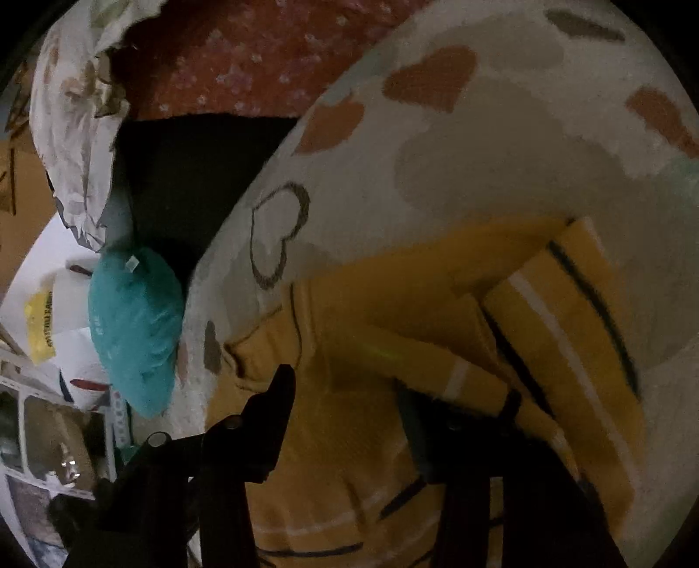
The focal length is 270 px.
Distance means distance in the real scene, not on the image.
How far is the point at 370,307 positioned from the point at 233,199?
0.360 m

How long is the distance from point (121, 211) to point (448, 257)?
20.97 inches

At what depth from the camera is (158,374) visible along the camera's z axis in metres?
0.437

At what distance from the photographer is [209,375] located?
0.341 metres

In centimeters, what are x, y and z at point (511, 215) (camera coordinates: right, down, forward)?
(8.7, -4.4, 11.6)

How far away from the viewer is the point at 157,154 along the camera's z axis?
28.2 cm

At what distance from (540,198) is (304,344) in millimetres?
167

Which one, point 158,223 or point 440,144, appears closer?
point 440,144

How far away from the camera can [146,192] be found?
0.330 metres

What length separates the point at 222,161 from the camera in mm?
332

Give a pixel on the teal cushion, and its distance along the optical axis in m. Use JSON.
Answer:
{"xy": [136, 337], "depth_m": 0.393}

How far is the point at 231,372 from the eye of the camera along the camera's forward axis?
0.261 m

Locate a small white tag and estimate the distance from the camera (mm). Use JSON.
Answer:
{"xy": [131, 262], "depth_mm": 376}

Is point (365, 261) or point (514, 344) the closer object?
point (514, 344)

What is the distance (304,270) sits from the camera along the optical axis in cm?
22.0

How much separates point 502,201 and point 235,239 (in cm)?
32.9

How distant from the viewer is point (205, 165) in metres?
0.330

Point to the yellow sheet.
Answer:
(43, 321)

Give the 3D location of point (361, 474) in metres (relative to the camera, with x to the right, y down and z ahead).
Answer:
(0.009, 0.096, 0.127)

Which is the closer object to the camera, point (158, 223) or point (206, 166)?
point (206, 166)
